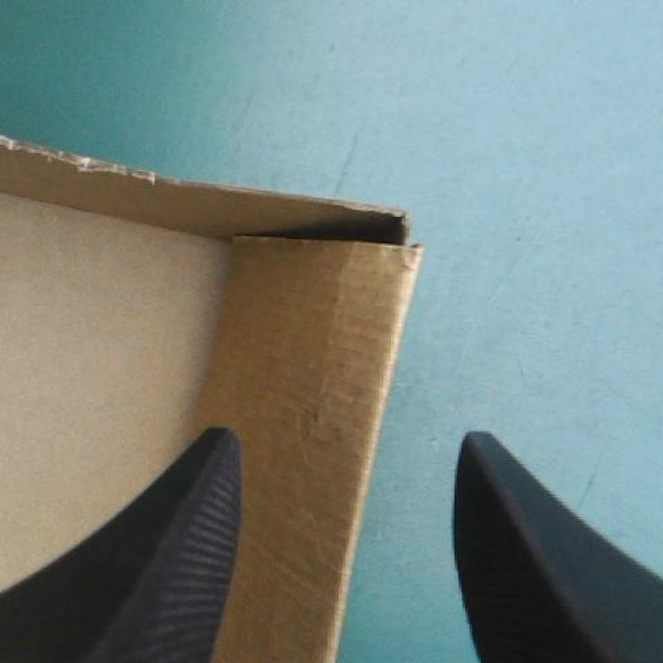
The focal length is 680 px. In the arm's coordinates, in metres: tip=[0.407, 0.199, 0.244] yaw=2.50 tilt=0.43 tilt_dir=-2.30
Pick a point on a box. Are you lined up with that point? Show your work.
Box: pixel (315, 358)
Going straight down, the gripper lands at: (334, 432)
Error right in the image ≈ -0.006 m
Error up in the image ≈ 0.019 m
Image right, in the arm's axes = (cos(yaw), sin(yaw)) = (cos(2.50), sin(2.50)) = (-0.801, 0.598)
Image up, in the arm's axes = (-sin(yaw), cos(yaw)) = (-0.598, -0.801)
Move = error right * image right + error up * image up = -0.006 * (-0.801, 0.598) + 0.019 * (-0.598, -0.801) = (-0.007, -0.019) m
Target = tip + move = (0.407, 0.199) + (-0.007, -0.019) = (0.400, 0.180) m
Length of the move = sqrt((-0.007)^2 + (-0.019)^2) = 0.02025 m
Lined up (within 0.02 m)? 0.02025 >= 0.02, so no
